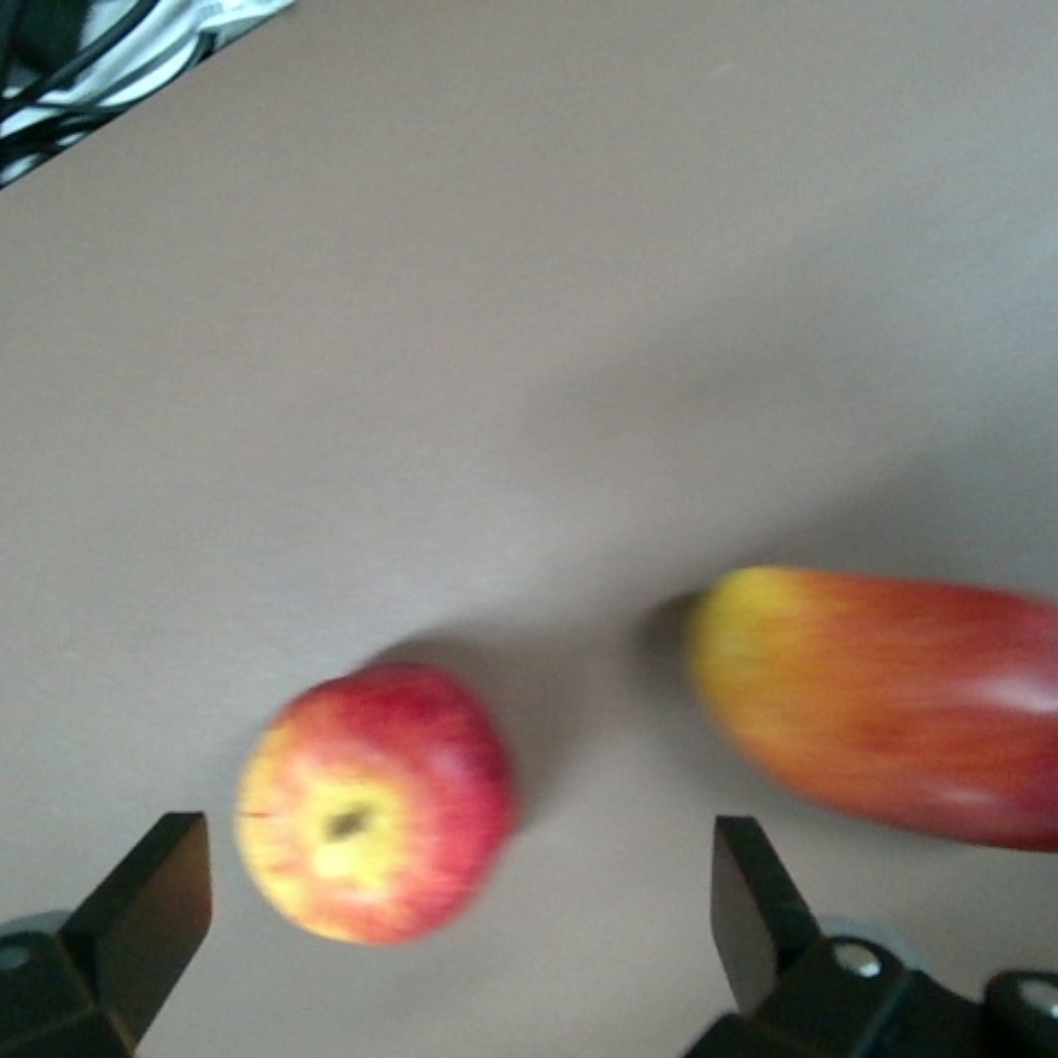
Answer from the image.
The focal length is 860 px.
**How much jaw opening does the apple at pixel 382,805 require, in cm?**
7.0 cm

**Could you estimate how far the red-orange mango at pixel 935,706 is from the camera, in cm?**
19.8 cm

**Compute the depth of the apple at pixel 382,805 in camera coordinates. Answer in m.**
0.208 m

